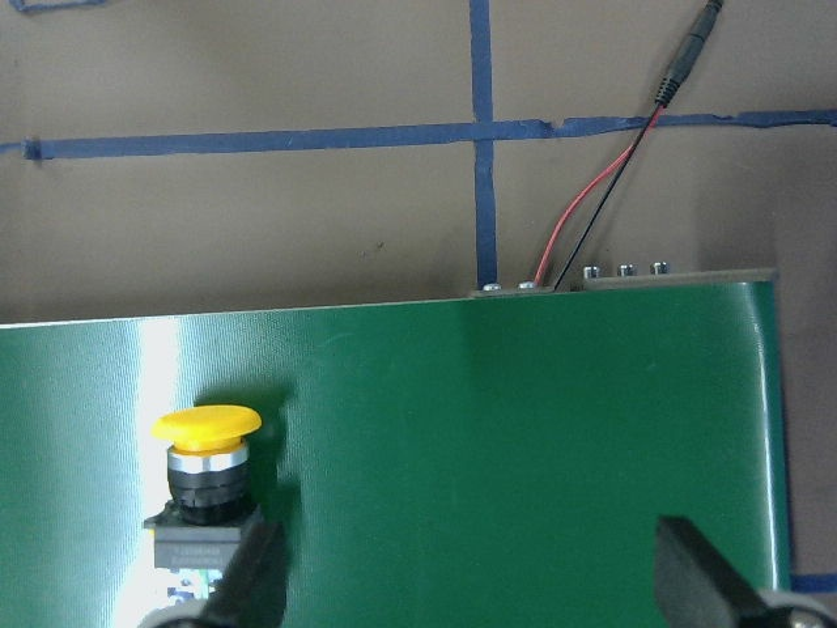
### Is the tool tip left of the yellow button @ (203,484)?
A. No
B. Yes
A

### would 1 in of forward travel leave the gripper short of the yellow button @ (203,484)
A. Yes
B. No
A

